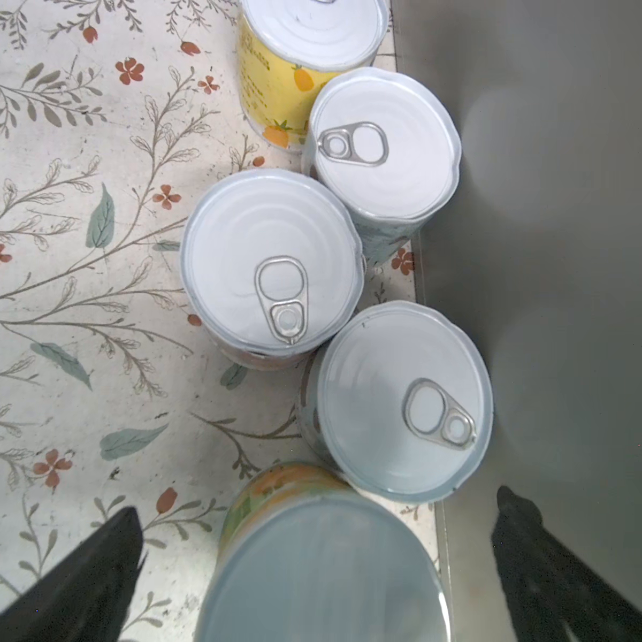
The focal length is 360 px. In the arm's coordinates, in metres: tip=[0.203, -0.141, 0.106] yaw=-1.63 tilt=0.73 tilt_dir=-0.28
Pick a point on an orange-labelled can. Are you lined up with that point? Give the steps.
Orange-labelled can: at (320, 573)
Spot straight below the gripper: (305, 515)
Offset right in the picture ≈ 0.005 m
Offset up in the picture ≈ -0.015 m
Picture right, in the arm's axes = (cos(yaw), sin(yaw)) = (cos(-1.63), sin(-1.63)) = (-0.059, -0.998)
Picture up, in the arm's axes = (-sin(yaw), cos(yaw)) = (0.998, -0.059)
Move = offset right · picture right + offset up · picture up = 0.005 · (-0.059, -0.998) + (-0.015) · (0.998, -0.059) = (-0.015, -0.004) m
Target = tip + move = (0.203, -0.141) + (-0.015, -0.004) = (0.188, -0.145) m
Length of the move = √((-0.015)² + (-0.004)²) = 0.016 m
Lined up (within 0.02 m)? 0.016 < 0.02, so yes
